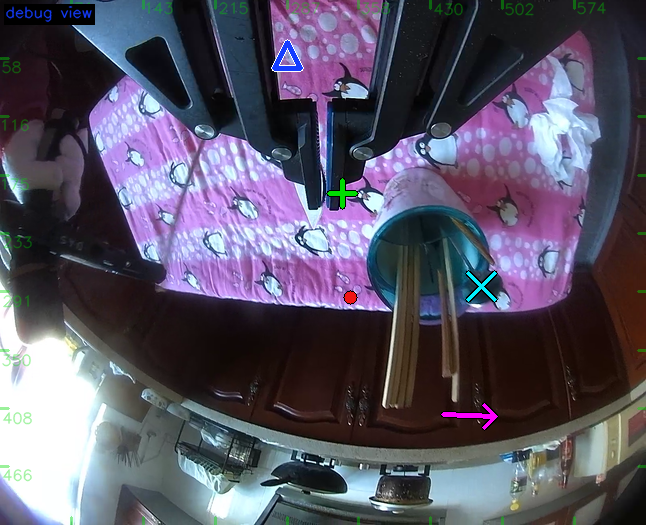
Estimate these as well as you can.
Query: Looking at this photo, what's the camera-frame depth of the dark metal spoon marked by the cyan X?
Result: 0.183 meters
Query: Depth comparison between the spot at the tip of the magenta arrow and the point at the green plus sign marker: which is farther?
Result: the spot at the tip of the magenta arrow
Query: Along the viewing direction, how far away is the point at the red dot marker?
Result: 0.385 meters
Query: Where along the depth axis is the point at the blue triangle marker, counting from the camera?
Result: 0.200 meters
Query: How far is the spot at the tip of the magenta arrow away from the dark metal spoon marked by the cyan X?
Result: 0.731 meters
